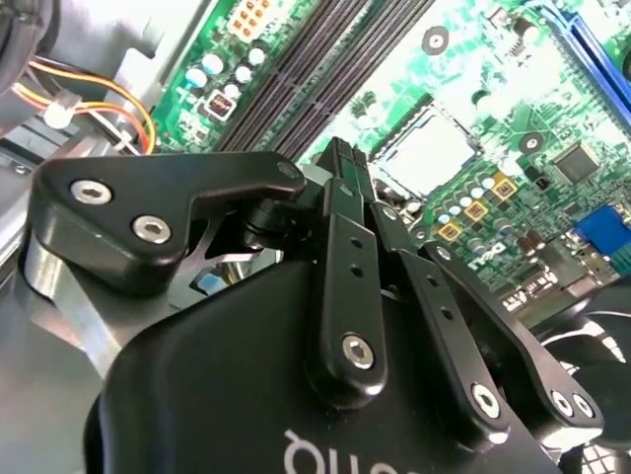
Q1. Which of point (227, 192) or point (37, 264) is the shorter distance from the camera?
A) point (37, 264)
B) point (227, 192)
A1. A

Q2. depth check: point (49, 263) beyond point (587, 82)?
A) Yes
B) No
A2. B

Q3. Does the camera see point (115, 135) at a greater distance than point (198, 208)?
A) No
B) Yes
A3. B

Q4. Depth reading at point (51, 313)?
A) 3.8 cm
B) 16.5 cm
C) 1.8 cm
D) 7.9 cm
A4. D

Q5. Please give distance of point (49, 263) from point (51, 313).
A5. 1.4 cm.

